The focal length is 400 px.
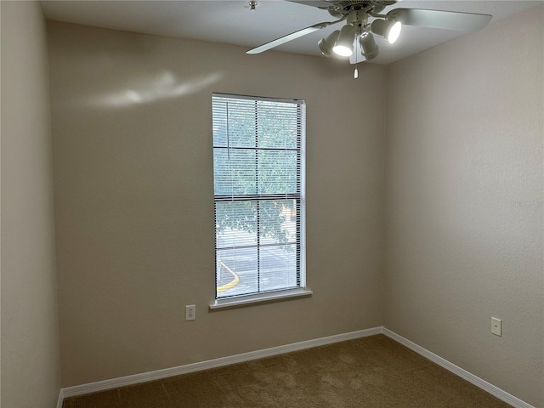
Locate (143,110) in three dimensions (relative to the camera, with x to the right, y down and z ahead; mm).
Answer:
(-855, -618, 2652)

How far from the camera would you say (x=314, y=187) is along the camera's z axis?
10.5 ft

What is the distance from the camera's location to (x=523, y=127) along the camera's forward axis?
7.75 feet

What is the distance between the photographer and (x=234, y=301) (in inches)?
118

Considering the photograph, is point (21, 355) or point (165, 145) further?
point (165, 145)

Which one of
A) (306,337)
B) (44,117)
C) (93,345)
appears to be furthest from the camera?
(306,337)

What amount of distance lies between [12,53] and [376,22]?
1395 millimetres

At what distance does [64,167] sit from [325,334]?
7.71 ft

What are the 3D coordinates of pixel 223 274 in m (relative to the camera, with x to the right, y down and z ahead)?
(-0.37, 0.53, 2.99)

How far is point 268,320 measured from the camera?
3127mm

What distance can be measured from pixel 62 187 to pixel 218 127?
110cm

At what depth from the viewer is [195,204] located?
2840mm

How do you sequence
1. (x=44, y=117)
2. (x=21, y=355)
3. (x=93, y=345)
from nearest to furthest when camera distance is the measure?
(x=21, y=355) < (x=44, y=117) < (x=93, y=345)

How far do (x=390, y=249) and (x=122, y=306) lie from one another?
219 cm

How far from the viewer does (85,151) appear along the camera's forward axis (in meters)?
2.52

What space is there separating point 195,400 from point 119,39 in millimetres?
2350

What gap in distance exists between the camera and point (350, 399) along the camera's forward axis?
100 inches

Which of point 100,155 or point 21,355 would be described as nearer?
point 21,355

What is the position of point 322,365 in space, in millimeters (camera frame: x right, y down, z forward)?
(378, 1204, 2986)

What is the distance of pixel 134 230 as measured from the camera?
2.68 metres

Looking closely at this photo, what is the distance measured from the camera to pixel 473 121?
267cm

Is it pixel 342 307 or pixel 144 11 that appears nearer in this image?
pixel 144 11

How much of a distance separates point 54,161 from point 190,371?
170 cm
